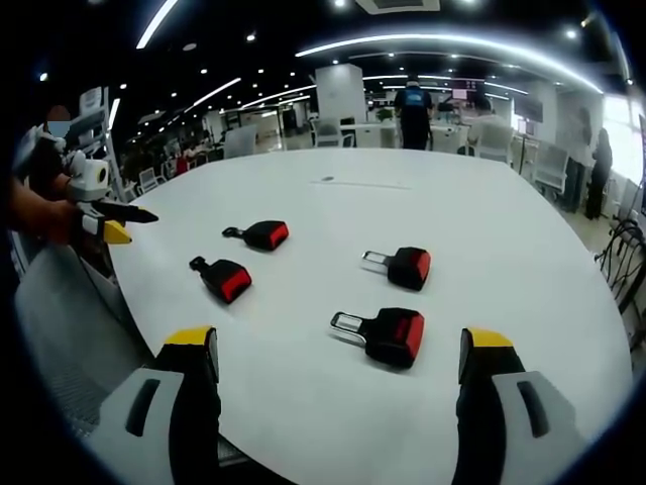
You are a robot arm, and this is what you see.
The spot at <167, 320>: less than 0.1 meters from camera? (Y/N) N
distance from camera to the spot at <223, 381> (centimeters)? ~15.6 centimeters
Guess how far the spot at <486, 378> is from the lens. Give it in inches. ~1.7 inches
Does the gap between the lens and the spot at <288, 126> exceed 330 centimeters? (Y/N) Y
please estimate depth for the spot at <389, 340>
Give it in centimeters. ~16.1 centimeters
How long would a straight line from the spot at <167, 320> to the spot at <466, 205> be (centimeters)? ~61.0 centimeters
